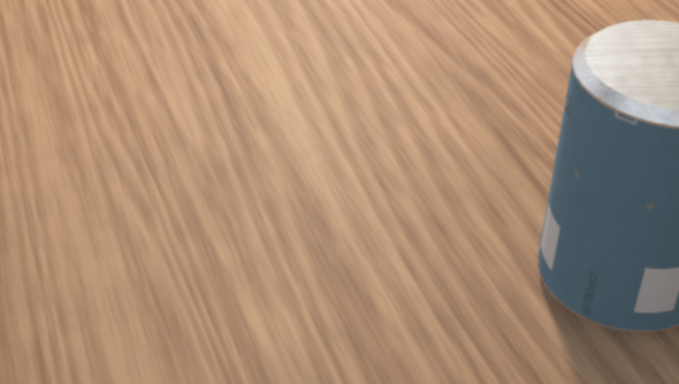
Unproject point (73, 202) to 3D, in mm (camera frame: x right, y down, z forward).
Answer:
(-124, 5, 489)

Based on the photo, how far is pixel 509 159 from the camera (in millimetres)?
521

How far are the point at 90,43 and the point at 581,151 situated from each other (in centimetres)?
32.6

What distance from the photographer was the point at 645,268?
1.314 ft

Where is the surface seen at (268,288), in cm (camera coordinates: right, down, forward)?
(-3.0, 4.1, 44.6)

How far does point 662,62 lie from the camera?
0.385 m

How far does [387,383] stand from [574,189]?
0.345 ft

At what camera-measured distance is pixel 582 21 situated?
63.6 centimetres

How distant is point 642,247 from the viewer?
0.394m

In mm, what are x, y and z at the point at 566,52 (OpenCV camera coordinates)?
(134, -82, 606)

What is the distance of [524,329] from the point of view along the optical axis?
0.428m

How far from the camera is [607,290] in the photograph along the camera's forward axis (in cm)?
41.3

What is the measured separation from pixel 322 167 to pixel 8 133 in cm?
16.1

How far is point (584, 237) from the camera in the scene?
0.407 m

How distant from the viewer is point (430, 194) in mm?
498
